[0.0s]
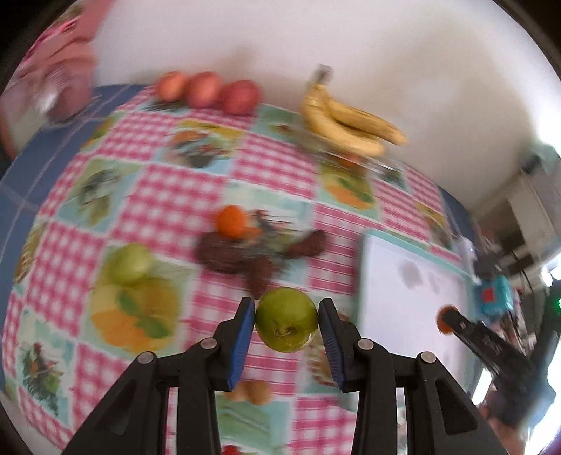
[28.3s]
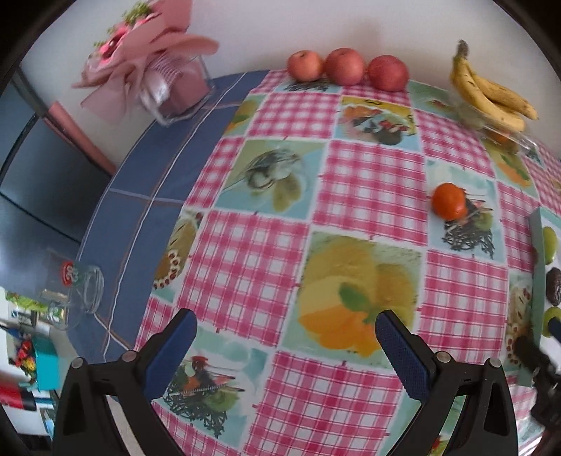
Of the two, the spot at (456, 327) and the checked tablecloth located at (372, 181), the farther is the checked tablecloth located at (372, 181).
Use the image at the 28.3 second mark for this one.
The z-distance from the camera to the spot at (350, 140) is 240 mm.
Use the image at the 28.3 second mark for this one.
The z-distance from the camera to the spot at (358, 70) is 256 mm.
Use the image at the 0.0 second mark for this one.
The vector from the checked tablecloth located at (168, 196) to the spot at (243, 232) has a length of 111 mm.
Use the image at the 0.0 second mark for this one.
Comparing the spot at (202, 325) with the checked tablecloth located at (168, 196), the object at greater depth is the checked tablecloth located at (168, 196).
